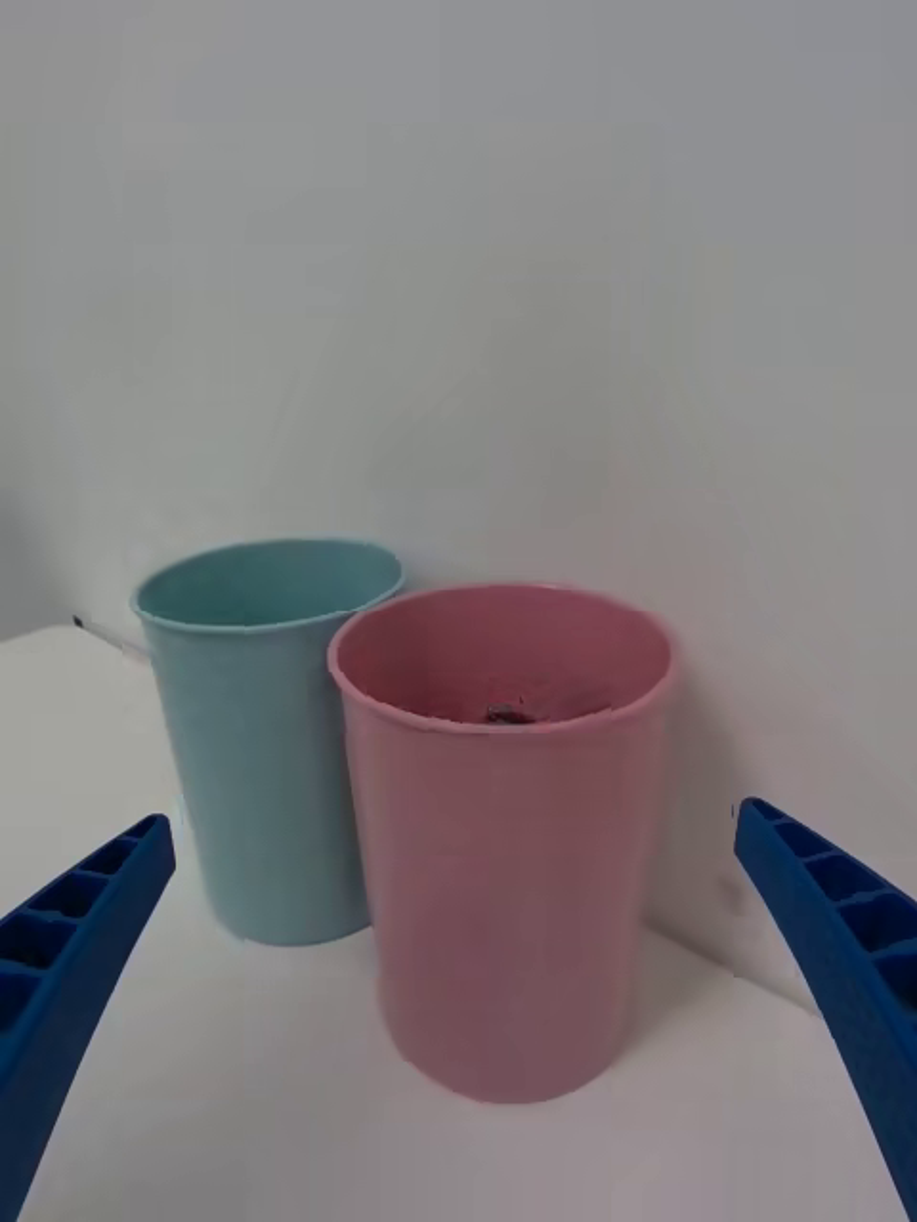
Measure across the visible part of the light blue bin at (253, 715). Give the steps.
Actual size ≈ 25.5 cm
Edge pixels: (233, 930), (272, 540)
Size in the image = √((272 − 233)² + (930 − 540)²) = 392 px
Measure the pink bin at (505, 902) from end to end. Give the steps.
Actual size ≈ 26.2 cm
Edge pixels: (502, 585), (502, 1100)
Size in the image = 1100 − 585 = 515 px
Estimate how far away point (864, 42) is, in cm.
27.4
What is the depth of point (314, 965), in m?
0.450
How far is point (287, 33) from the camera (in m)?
0.442
